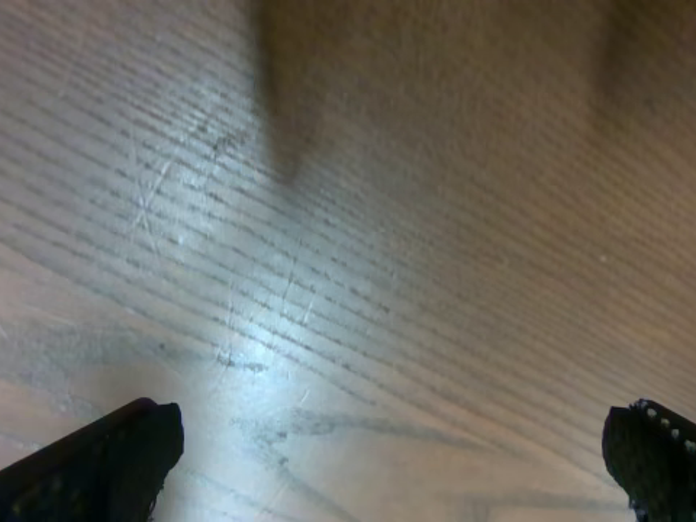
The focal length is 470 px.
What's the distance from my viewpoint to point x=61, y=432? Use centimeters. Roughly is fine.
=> 20
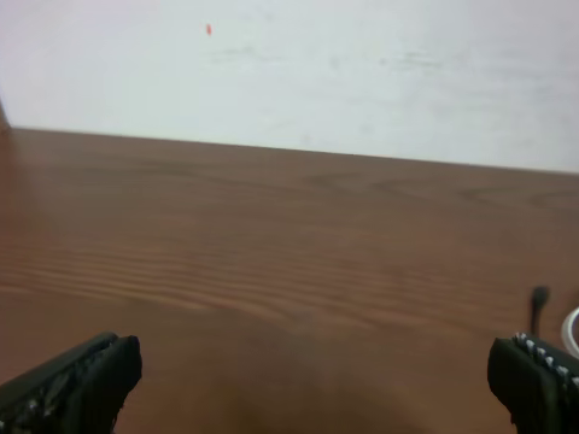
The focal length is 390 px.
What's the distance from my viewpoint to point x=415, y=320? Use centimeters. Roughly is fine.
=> 32
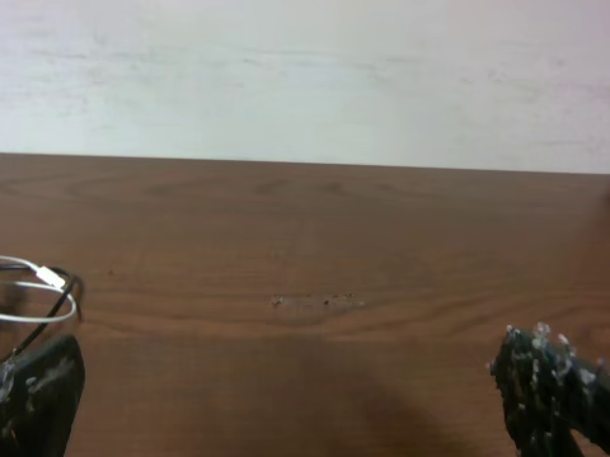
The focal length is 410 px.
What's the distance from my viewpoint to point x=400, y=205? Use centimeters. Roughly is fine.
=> 53
